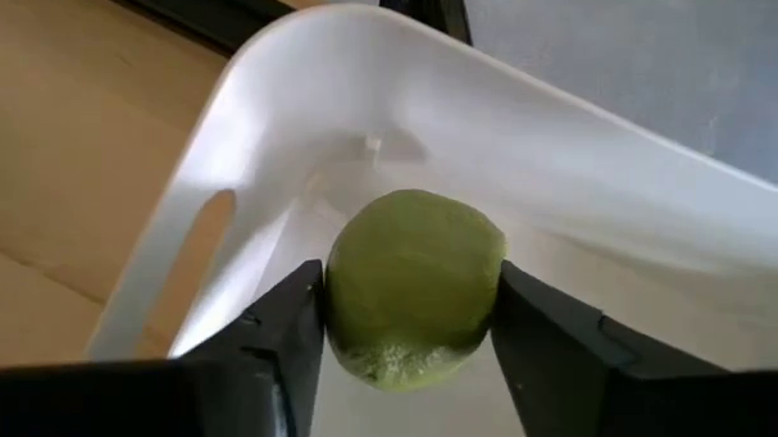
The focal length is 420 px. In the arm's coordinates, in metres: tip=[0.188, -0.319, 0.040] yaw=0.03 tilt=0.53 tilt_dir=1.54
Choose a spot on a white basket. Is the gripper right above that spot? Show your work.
White basket: pixel (637, 249)
Where the gripper would land: (406, 286)
Error right in the picture ≈ 0.073 m
Error up in the picture ≈ 0.011 m
Picture right, in the arm's axes = (cos(yaw), sin(yaw)) = (cos(0.03), sin(0.03)) = (1.000, 0.030)
Picture up, in the arm's axes = (-sin(yaw), cos(yaw)) = (-0.030, 1.000)
Move = error right × picture right + error up × picture up = 0.073 × (1.000, 0.030) + 0.011 × (-0.030, 1.000) = (0.073, 0.013) m
Target = tip + move = (0.188, -0.319) + (0.073, 0.013) = (0.261, -0.306) m
Distance to move = √(0.073² + 0.013²) = 0.074 m
Lined up (within 0.02 m)? 0.074 ≥ 0.02, so no
